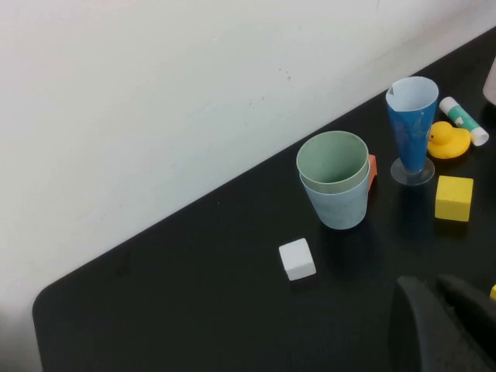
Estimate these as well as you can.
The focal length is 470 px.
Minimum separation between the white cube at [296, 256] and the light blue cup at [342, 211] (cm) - 3.1 cm
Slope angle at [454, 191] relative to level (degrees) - 4°
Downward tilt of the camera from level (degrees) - 44°
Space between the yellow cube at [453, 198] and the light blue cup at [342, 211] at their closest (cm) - 7.1 cm
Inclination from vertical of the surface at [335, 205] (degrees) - 10°
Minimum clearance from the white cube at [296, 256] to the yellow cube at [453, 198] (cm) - 15.1 cm
